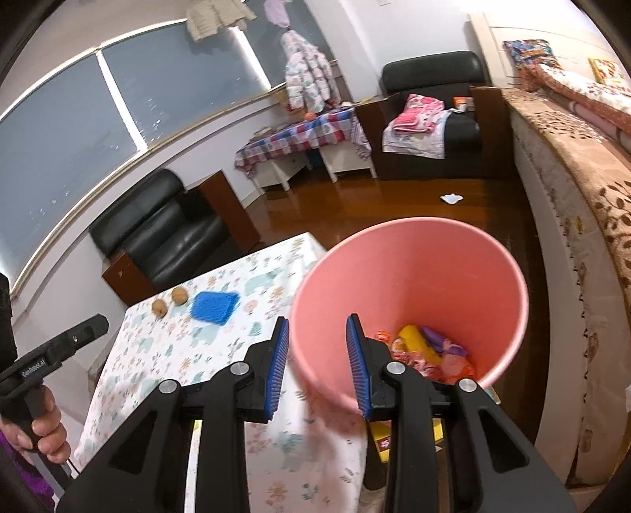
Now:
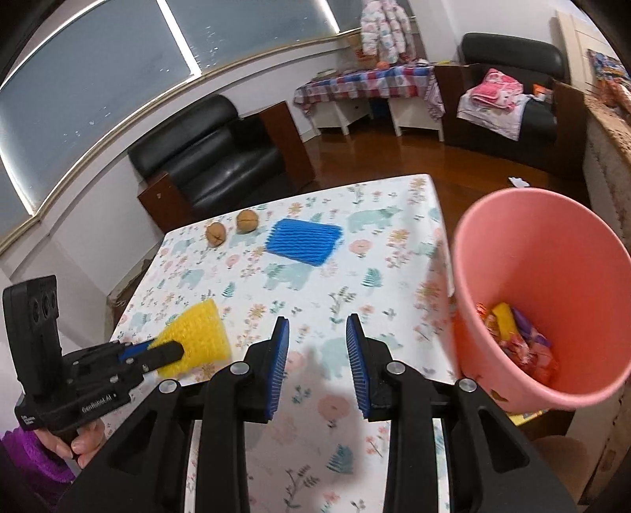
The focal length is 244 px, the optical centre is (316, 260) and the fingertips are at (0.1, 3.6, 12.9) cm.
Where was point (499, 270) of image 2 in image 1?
[386, 299]
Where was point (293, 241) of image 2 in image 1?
[207, 308]
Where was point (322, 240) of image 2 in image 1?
[224, 305]
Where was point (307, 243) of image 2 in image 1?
[215, 309]
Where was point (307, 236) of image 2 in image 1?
[215, 303]
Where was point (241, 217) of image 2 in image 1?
[174, 293]
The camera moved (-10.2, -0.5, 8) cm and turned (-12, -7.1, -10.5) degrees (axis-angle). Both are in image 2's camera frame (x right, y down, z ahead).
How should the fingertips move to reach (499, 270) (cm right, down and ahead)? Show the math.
In image 1: (386, 299)
Lens distortion: too large to triangulate
Depth ≈ 25.1 cm
Right of the camera ≈ 23.7 cm
Down from the camera ≈ 1.3 cm
From the fingertips = (right, down, depth) - fingertips = (23.7, 1.3, 25.1) - (0.1, 3.6, 12.9) = (23.6, -2.3, 12.2) cm
Between the fingers? no
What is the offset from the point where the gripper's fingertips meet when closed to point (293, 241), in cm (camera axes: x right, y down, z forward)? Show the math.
In image 1: (207, 308)
Lens distortion: too large to triangulate
Depth ≈ 28.5 cm
Right of the camera = (x - centre x) × depth / focal length = (293 - 316) × 28.5 / 244 = -2.7 cm
Down from the camera = (y - centre y) × depth / focal length = (241 - 260) × 28.5 / 244 = -2.2 cm
From the fingertips = (right, down, depth) - fingertips = (-2.7, -2.2, 28.5) - (0.1, 3.6, 12.9) = (-2.8, -5.8, 15.6) cm
Between the fingers? no
